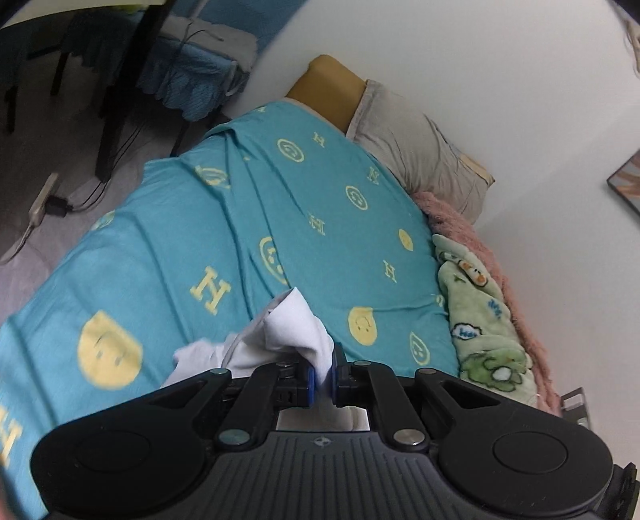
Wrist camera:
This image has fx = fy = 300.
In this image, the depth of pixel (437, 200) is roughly one hundred centimetres.
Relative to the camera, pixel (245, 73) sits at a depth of seventy-nine centimetres.
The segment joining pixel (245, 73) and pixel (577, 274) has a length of one hundred thirty-five centimetres.
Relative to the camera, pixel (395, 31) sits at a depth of eighty-three centimetres.
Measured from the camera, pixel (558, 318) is eighty centimetres away.
